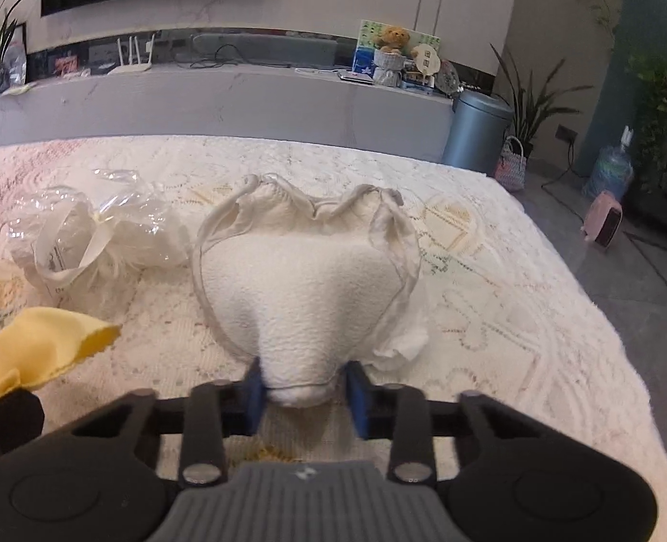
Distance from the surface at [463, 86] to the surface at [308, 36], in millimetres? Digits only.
749
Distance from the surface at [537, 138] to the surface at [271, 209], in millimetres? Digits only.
2058
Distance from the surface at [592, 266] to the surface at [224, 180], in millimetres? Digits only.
1386
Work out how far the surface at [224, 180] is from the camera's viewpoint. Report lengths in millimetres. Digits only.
292
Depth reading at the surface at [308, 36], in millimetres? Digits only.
1370
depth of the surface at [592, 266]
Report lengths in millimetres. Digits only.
1129
